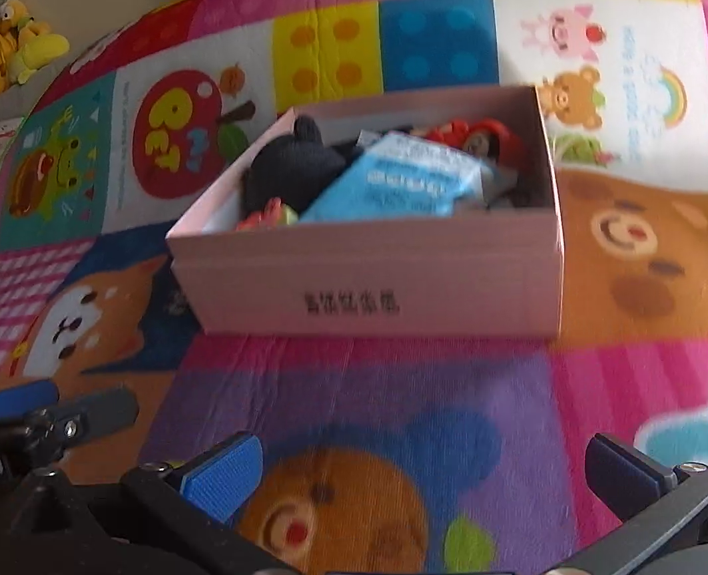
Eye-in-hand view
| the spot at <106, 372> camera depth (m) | 0.28 |
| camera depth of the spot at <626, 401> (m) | 0.18 |
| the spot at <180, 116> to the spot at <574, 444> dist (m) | 0.45 |
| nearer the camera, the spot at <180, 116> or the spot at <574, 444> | spot at <574, 444> |
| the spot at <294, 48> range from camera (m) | 0.41 |
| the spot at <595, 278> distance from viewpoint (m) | 0.25 |
